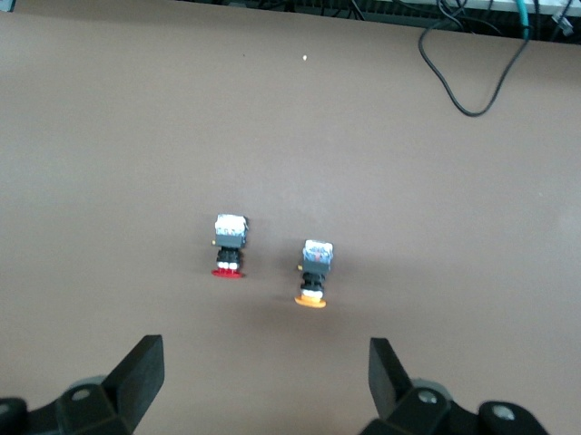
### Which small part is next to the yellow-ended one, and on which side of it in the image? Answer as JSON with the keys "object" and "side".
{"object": "red-ended part", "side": "left"}

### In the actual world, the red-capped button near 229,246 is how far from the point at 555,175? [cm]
~42.1 cm

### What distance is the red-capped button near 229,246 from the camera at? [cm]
~42.7 cm

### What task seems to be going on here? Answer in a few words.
Picking up small button-like parts

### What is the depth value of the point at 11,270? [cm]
~46.6 cm

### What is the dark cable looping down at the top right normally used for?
It is normally used to carry electrical power or signals.

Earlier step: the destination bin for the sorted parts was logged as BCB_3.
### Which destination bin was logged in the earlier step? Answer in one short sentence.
The destination bin was logged as BCB_3.

